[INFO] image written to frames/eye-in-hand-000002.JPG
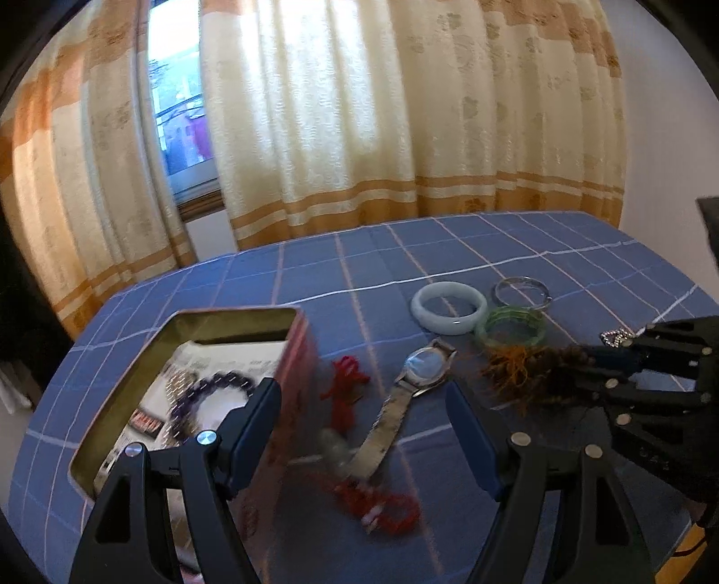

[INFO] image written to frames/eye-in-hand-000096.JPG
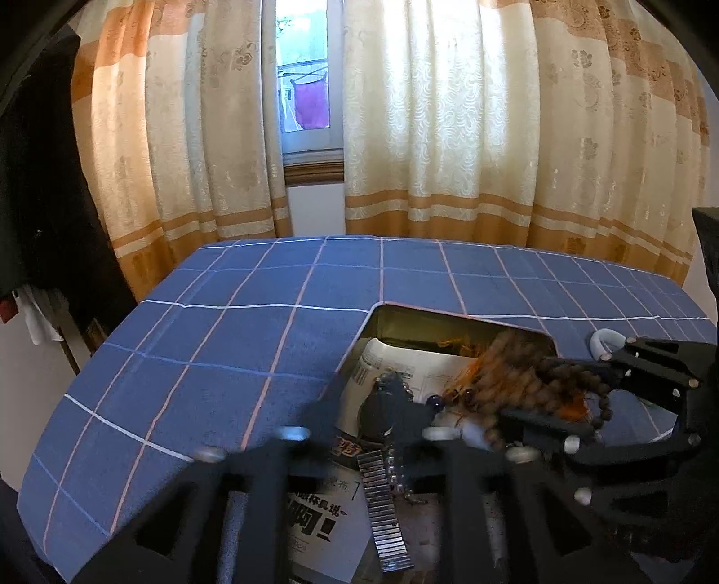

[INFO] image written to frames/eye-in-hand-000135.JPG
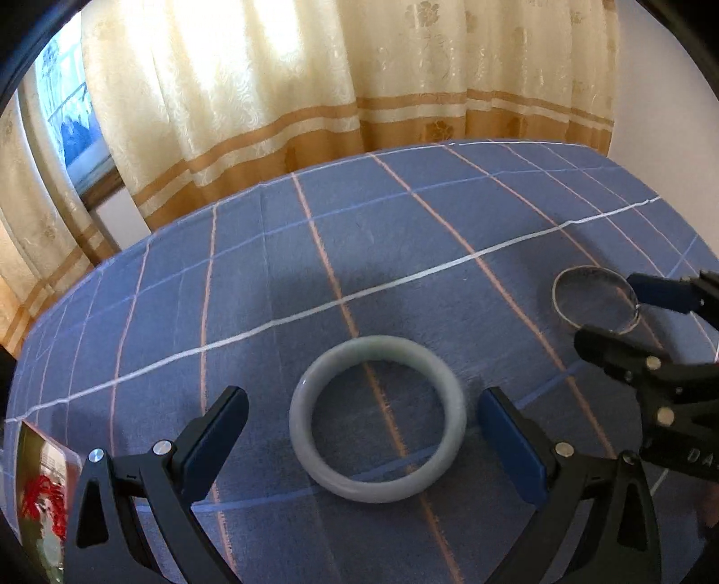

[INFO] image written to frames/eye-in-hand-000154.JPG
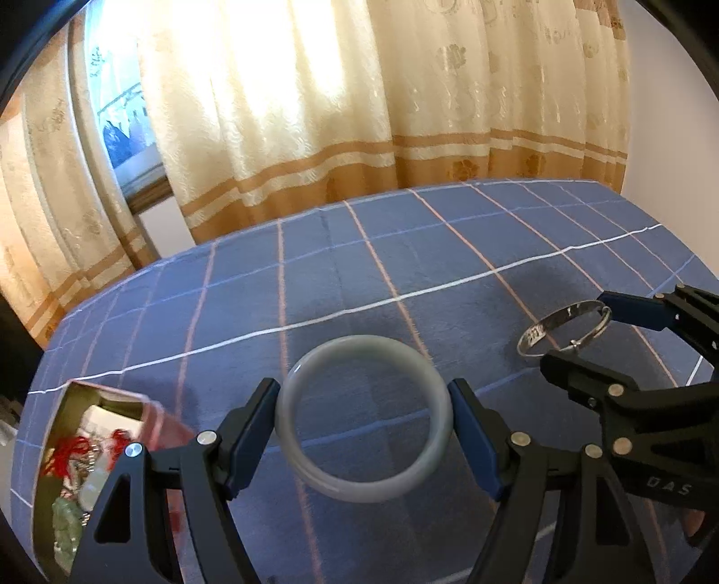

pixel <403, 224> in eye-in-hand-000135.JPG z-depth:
0.19 metres.
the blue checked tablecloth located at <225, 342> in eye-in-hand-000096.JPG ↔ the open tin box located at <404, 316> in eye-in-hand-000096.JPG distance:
0.17 metres.
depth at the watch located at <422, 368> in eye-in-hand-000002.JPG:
0.19 metres.
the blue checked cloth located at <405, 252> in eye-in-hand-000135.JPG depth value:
0.17 metres.
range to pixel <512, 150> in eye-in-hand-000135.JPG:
0.27 metres.
